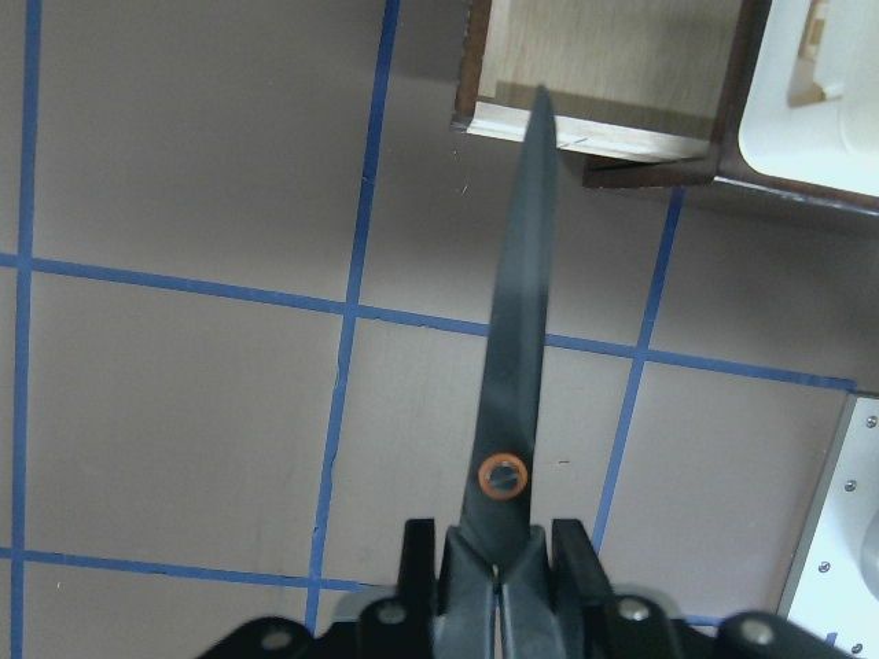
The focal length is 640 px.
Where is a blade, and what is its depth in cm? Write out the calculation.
Pixel: (492, 525)
Edge pixels: (491, 561), (528, 126)
Span in the image = sqrt((528 - 491)^2 + (561 - 126)^2) = 437 px
Physical span ≈ 9.6 cm
Distance = focal length * physical span / span in the image = 640 * 9.6 / 437 = 14.1 cm
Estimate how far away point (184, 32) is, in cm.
43.9
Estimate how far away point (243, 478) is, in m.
0.516
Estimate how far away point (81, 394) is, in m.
0.489
